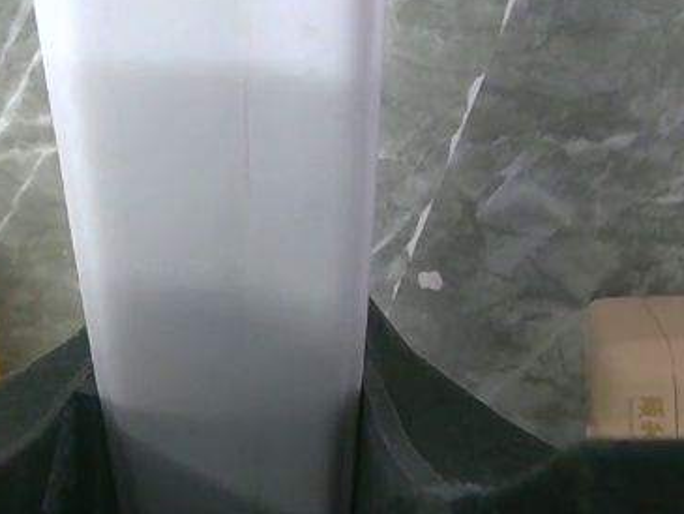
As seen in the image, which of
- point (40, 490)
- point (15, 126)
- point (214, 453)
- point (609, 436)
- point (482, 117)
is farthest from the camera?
point (15, 126)

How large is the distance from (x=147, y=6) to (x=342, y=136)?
0.02 metres

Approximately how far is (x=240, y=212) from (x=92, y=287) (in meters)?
0.02

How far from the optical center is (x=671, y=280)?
0.760ft

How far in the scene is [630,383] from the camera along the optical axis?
0.18 m

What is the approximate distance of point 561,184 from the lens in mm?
233

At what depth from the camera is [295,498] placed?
9.8cm

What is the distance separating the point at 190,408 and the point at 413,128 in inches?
6.42

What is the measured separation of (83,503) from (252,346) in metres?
0.03

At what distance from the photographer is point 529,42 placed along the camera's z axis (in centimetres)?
22.8

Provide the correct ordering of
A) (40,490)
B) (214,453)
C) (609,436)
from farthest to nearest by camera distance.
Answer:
(609,436) → (214,453) → (40,490)

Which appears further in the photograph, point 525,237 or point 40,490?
point 525,237

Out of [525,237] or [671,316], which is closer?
[671,316]

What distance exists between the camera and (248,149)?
0.243 feet

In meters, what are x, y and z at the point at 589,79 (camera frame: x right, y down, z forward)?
(0.068, -0.049, 0.226)

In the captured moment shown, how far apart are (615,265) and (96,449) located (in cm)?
17.6

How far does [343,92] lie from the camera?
0.237ft

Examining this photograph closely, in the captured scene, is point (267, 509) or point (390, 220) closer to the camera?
point (267, 509)

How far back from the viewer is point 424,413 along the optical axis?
8.8 cm

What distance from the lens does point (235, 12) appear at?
0.220 feet

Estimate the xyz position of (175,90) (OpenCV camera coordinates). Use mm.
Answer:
(-15, -15, 70)

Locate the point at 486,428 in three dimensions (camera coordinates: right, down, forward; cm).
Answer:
(1.4, 1.7, 8.3)

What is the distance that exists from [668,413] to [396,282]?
0.292 feet
